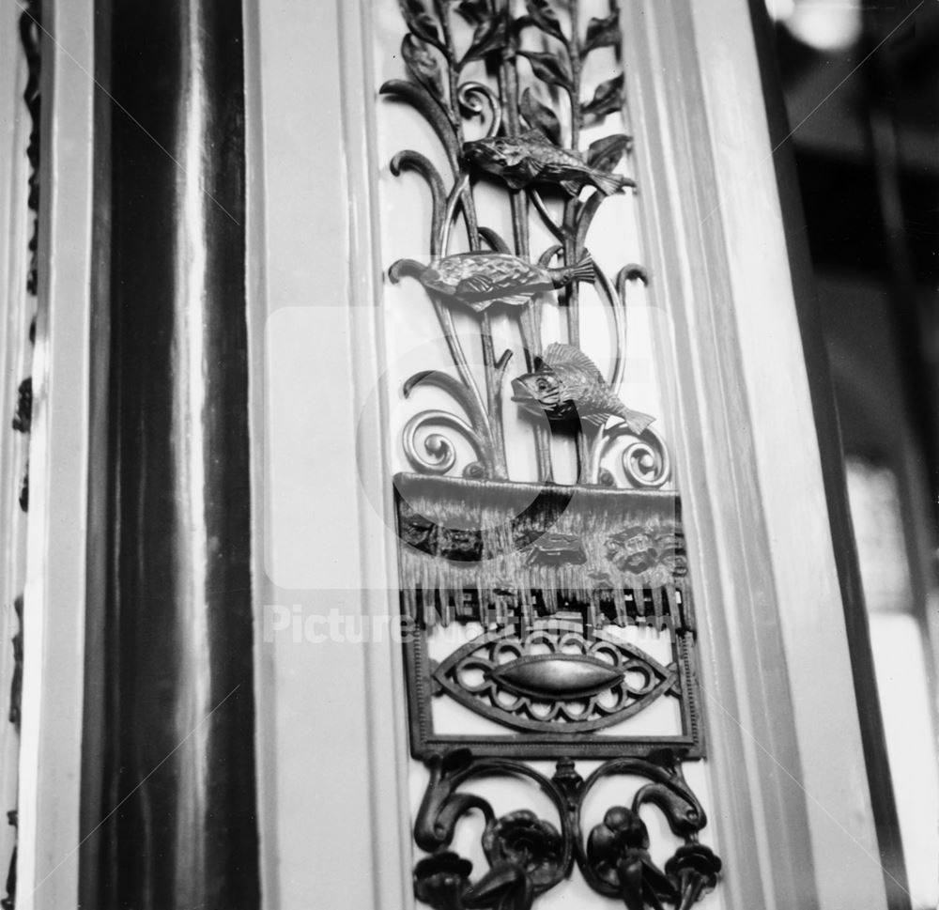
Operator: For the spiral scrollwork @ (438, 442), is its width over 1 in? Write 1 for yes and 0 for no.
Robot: 1
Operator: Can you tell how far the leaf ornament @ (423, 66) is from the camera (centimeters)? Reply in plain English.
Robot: The leaf ornament @ (423, 66) has a depth from the camera of 196.7 cm.
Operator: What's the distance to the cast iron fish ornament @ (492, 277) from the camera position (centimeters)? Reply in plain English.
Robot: From the viewpoint of this photo, the cast iron fish ornament @ (492, 277) is 189.7 cm away.
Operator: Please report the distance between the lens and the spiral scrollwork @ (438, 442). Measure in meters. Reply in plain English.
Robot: The estimated depth of the spiral scrollwork @ (438, 442) from the camera is 1.846 m.
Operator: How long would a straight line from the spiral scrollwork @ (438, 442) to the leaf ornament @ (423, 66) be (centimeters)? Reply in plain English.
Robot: Measured in 3D, the distance from the spiral scrollwork @ (438, 442) to the leaf ornament @ (423, 66) is 35.2 cm.
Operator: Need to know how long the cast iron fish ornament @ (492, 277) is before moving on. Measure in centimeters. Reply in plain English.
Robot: The physical length of the cast iron fish ornament @ (492, 277) comes to roughly 16.8 cm.
